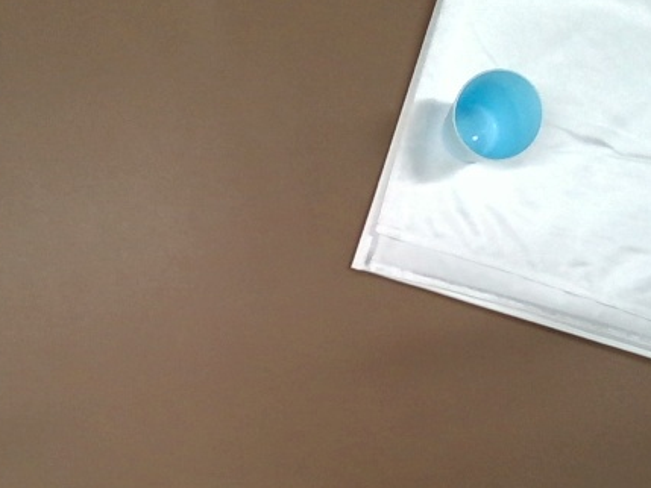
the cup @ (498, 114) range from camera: 56.4 centimeters
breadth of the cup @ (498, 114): 8.0 centimeters
